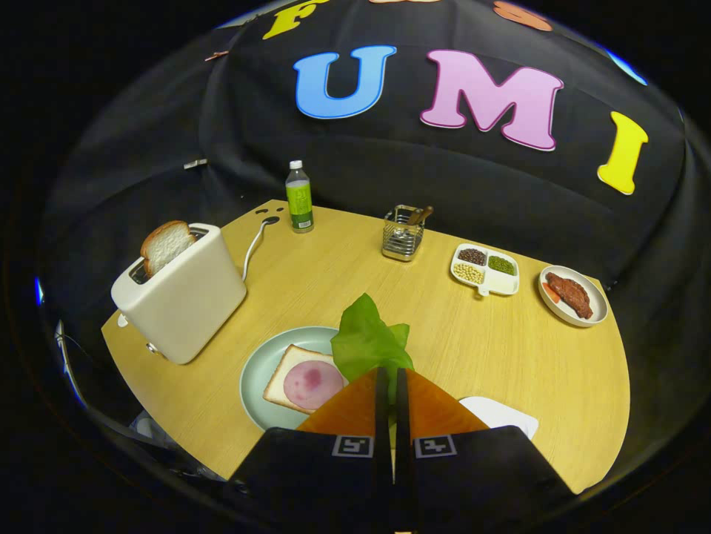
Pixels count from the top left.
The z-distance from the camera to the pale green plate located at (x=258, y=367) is 29.7 cm.
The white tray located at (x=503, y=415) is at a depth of 21.1 cm.
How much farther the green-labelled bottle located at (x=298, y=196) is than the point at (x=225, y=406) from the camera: 33.2 cm.
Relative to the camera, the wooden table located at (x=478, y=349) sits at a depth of 32.4 cm.
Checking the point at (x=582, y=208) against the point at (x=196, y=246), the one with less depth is the point at (x=196, y=246).
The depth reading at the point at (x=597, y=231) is 43.7 cm.
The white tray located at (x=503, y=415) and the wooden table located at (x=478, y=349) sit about 13.4 cm from each other.
